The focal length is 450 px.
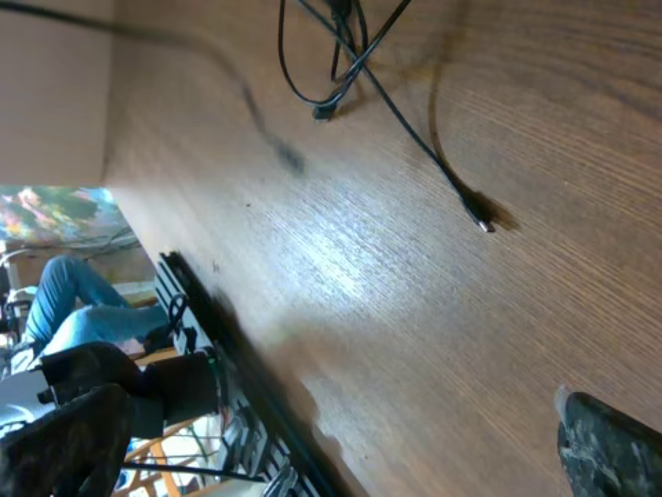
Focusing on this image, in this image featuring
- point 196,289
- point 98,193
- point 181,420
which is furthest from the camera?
point 98,193

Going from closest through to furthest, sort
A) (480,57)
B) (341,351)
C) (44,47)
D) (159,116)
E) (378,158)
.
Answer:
(480,57)
(378,158)
(341,351)
(159,116)
(44,47)

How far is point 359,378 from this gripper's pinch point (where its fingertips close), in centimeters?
24.7

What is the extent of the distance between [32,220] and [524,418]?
2680 mm

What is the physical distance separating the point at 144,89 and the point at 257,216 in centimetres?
34.5

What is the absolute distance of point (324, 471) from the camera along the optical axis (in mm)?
373

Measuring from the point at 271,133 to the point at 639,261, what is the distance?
0.996ft

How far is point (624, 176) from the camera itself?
19.1 cm

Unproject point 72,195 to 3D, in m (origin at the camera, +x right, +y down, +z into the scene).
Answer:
(-1.365, -0.282, 2.411)

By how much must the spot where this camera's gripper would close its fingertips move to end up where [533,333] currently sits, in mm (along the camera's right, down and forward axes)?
(101, 9, 132)

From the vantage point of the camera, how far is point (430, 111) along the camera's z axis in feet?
0.877

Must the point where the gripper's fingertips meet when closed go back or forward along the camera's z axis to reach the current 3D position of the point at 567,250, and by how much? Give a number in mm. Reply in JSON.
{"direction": "forward", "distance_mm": 117}

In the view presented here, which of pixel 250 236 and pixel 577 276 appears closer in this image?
pixel 577 276

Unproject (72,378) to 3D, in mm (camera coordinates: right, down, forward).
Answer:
(-209, 106, 369)

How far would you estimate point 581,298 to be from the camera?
208mm

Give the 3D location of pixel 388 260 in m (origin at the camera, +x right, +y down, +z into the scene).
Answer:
(0.039, 0.008, 0.303)

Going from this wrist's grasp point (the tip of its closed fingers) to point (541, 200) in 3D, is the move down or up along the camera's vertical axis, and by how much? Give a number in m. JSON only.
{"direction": "up", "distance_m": 0.058}

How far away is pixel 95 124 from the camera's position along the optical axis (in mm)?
780

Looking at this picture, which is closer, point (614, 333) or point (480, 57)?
point (614, 333)

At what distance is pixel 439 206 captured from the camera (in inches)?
10.53

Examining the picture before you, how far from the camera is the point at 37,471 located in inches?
2.74

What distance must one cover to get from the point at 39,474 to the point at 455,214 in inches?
9.03

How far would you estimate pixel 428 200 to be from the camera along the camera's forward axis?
10.77 inches

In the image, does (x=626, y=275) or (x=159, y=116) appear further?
(x=159, y=116)

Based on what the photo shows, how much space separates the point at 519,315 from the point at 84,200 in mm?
2648

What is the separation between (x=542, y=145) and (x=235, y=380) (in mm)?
340

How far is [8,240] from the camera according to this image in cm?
230.2
